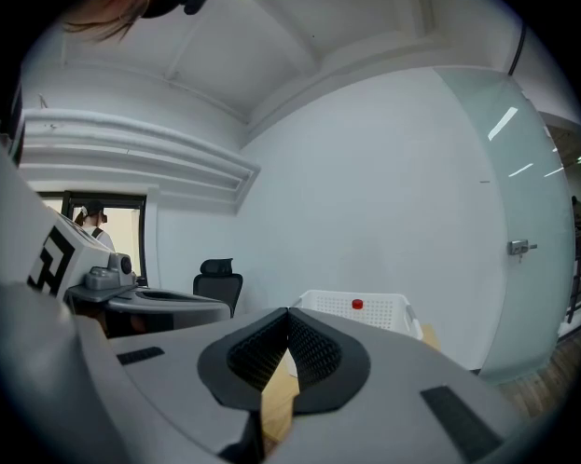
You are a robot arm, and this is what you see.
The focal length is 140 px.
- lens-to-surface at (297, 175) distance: 1.18 meters
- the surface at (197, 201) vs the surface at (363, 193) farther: the surface at (197, 201)
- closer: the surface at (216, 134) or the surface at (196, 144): the surface at (196, 144)
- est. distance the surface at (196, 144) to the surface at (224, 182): 0.69 meters
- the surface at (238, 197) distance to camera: 1.69 meters
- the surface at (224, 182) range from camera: 1.59 meters
